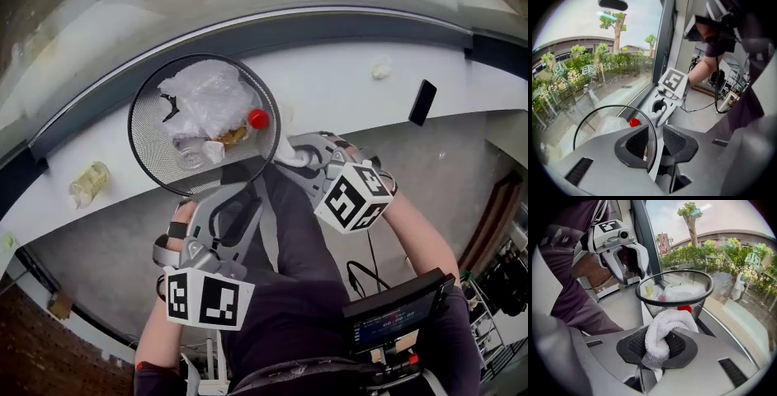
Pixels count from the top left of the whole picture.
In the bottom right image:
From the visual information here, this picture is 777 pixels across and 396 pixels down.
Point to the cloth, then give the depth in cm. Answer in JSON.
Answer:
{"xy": [662, 324], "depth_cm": 8.6}

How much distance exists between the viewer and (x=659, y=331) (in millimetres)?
81

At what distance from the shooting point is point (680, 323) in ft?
0.294

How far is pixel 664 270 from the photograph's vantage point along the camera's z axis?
66.3 centimetres

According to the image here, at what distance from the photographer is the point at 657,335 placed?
0.260ft

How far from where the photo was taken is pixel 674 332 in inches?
2.99

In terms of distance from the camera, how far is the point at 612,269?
87 mm

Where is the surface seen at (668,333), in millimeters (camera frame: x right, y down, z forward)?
(22, 56, 82)

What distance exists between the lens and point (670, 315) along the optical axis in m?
0.092

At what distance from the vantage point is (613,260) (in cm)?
9.1
